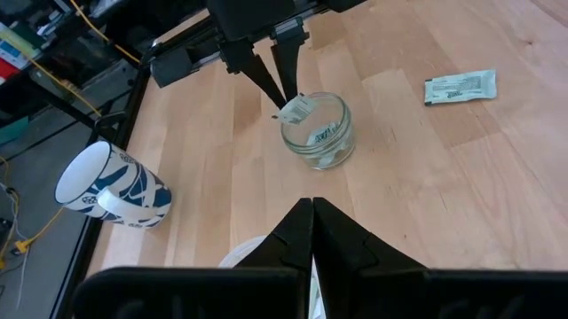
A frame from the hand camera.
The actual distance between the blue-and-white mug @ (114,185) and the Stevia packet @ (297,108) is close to 21.8 centimeters.
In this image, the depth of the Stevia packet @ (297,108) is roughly 26.9 centimeters.
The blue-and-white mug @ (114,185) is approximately 8.2 centimeters in width.
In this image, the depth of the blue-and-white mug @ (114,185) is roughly 31.4 centimeters.
